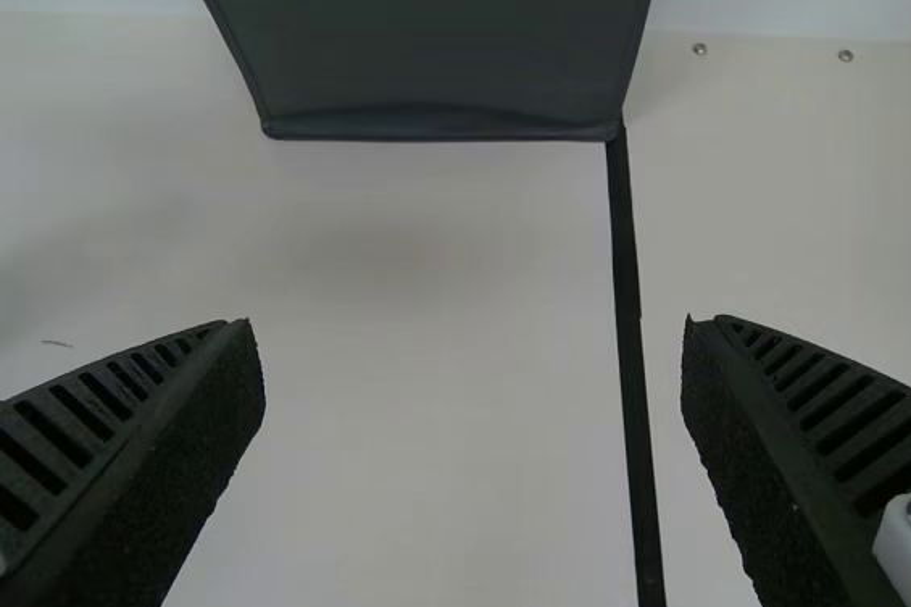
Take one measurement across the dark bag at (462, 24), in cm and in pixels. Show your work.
Real span: about 28.9 cm
Opposite edges: (218, 24), (642, 24)
Apparent span = 642 - 218 = 424 px
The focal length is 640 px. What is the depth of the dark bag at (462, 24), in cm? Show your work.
Distance = focal length * real span / apparent span = 640 * 28.9 / 424 = 43.6 cm
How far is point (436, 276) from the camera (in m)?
0.48
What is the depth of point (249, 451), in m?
0.42
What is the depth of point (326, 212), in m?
0.50
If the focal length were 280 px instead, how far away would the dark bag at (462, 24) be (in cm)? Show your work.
Distance = focal length * real span / apparent span = 280 * 28.9 / 424 = 19.1 cm
